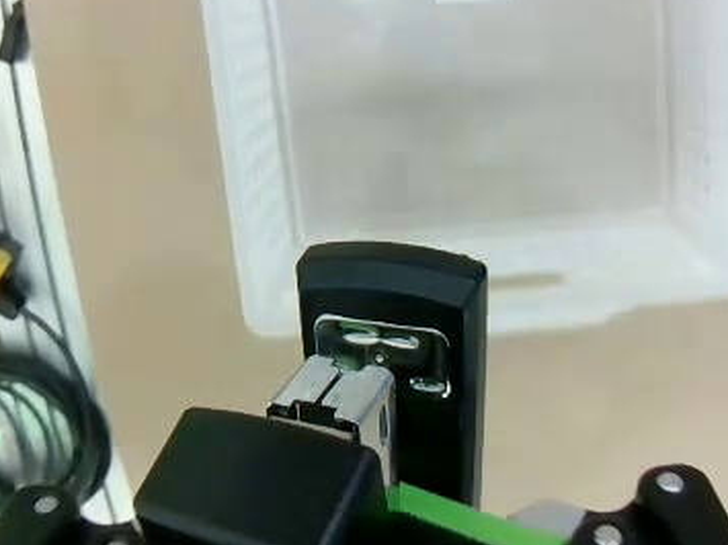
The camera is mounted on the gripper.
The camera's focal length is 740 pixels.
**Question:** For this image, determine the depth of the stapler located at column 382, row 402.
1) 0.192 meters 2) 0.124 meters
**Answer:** 2

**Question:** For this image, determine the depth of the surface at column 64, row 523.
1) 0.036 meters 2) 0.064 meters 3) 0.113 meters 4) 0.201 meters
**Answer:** 3

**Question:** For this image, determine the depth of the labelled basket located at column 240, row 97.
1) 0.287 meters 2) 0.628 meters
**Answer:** 1

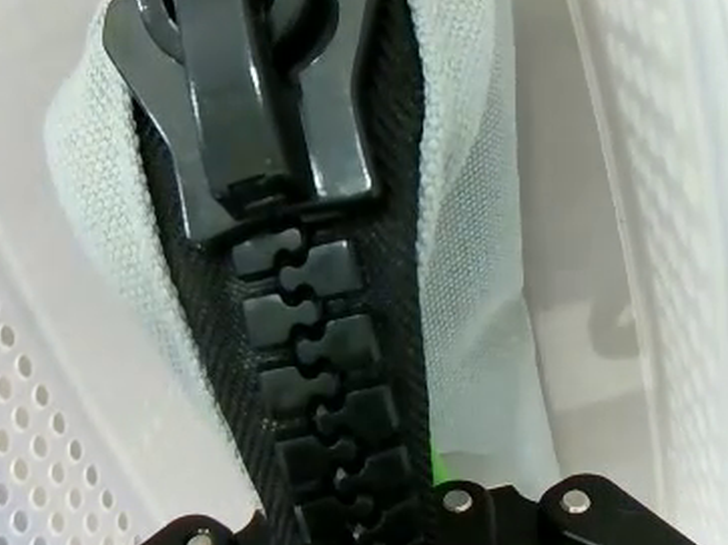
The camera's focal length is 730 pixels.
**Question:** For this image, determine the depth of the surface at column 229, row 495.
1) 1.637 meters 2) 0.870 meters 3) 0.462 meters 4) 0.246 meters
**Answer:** 4

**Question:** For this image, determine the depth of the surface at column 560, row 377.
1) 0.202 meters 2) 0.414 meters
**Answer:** 1

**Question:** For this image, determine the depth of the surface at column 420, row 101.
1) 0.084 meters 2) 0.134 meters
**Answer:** 1

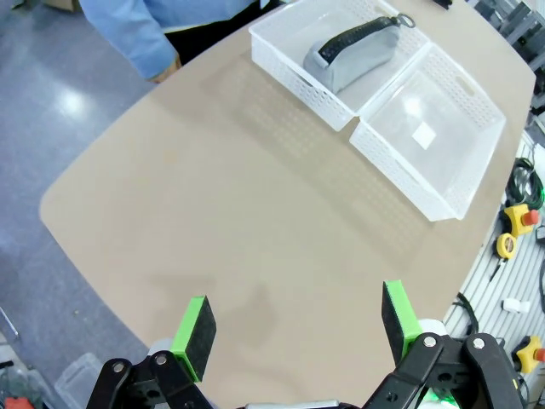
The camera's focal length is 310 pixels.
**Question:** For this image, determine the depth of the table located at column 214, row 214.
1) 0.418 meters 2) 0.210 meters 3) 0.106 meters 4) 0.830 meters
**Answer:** 1

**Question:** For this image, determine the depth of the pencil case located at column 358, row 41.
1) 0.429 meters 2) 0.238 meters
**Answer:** 1

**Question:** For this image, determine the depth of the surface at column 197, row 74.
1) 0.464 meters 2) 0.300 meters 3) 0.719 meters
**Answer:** 1

